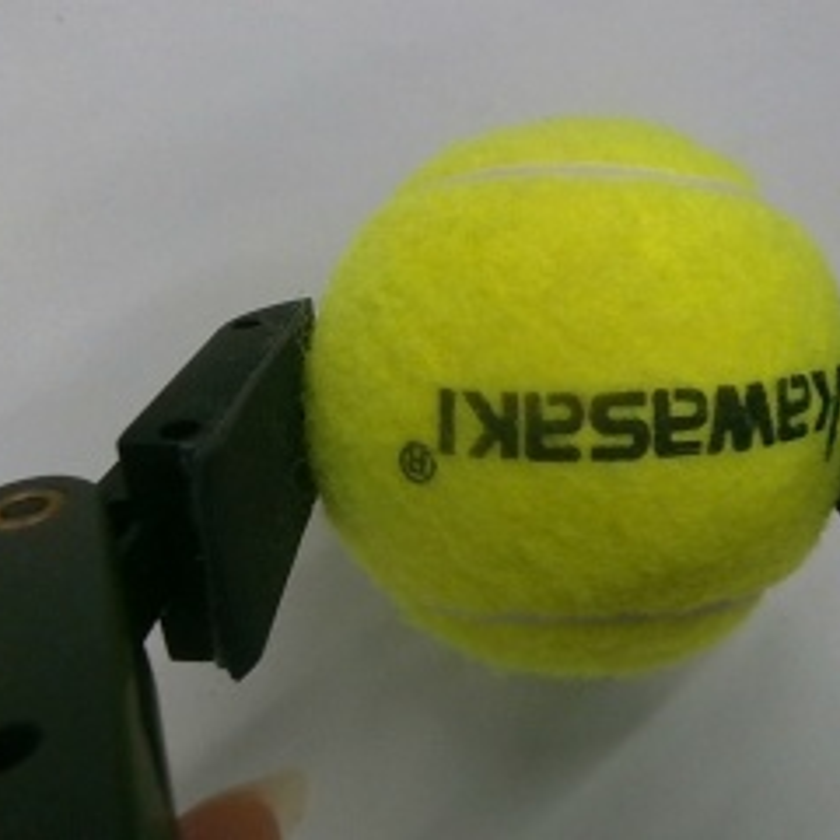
[request] What's the camera depth reading for the tennis ball seen at (579, 376)?
[reply] 6.1 cm.
[request] Find the true width of the tennis ball seen at (579, 376).
[reply] 5.3 cm.
